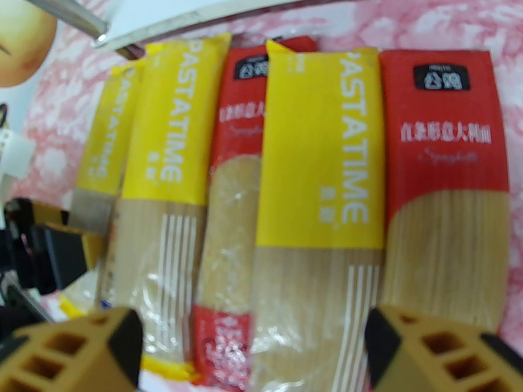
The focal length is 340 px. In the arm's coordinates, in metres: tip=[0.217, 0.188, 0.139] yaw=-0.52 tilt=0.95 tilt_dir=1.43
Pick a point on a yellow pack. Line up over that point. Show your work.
Yellow pack: at (176, 113)
Going straight down, the gripper lands at: (343, 311)
Offset right in the picture ≈ -0.118 m
Offset up in the picture ≈ 0.151 m
Picture right, in the arm's axes = (cos(yaw), sin(yaw)) = (cos(-0.52), sin(-0.52)) = (0.868, -0.497)
Picture up, in the arm's axes = (-sin(yaw), cos(yaw)) = (0.497, 0.868)
Move = offset right × picture right + offset up × picture up = -0.118 × (0.868, -0.497) + 0.151 × (0.497, 0.868) = (-0.027, 0.190) m
Target = tip + move = (0.217, 0.188) + (-0.027, 0.190) = (0.190, 0.378) m
Length of the move = √((-0.027)² + 0.190²) = 0.192 m
Lined up already (within 0.02 m)? 0.192 ≥ 0.02, so no
